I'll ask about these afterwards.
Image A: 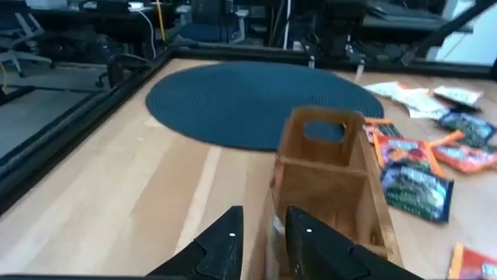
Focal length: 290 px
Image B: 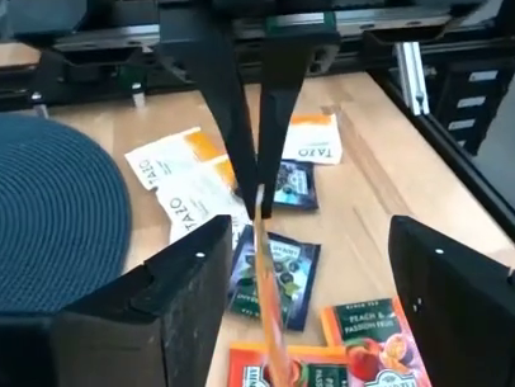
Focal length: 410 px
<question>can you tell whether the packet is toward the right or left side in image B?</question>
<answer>left</answer>
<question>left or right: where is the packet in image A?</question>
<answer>right</answer>
